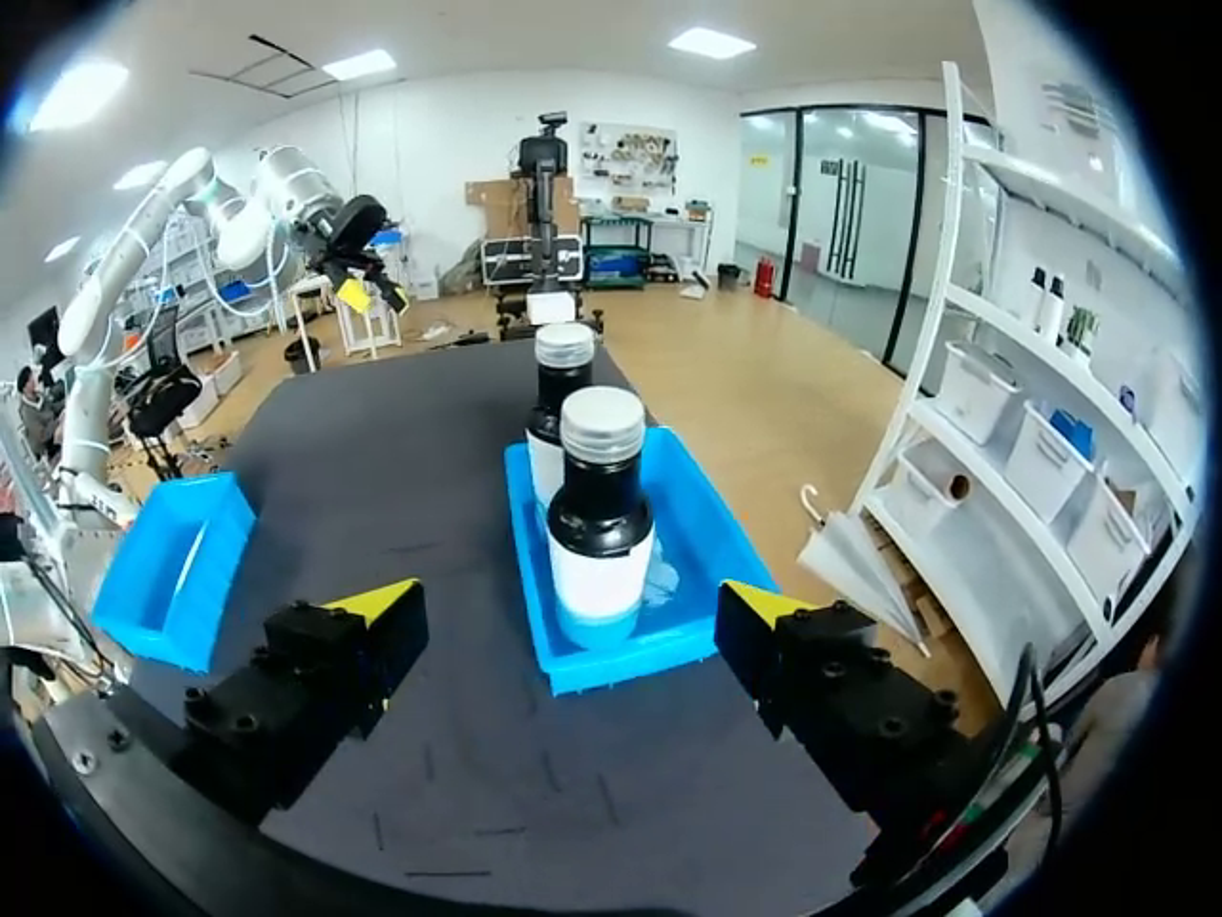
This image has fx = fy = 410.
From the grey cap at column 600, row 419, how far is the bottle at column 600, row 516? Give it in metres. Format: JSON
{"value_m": 0.055}
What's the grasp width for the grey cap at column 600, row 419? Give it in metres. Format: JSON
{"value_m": 0.039}
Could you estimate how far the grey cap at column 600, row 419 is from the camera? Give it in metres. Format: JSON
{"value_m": 0.188}
